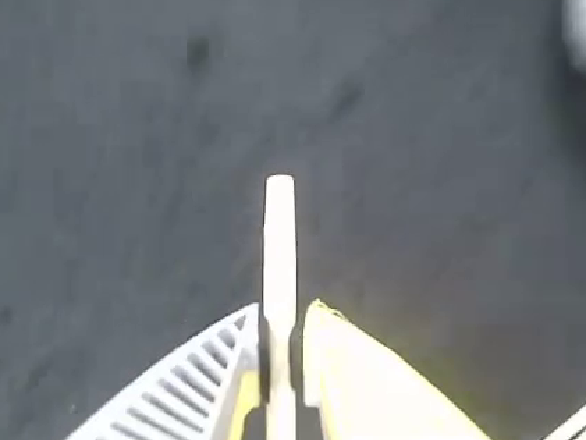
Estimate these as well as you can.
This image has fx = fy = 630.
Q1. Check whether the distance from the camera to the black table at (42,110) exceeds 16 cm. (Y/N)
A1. Y

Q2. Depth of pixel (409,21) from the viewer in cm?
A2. Approx. 34.4 cm

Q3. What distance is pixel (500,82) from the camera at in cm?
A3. Approx. 34.6 cm

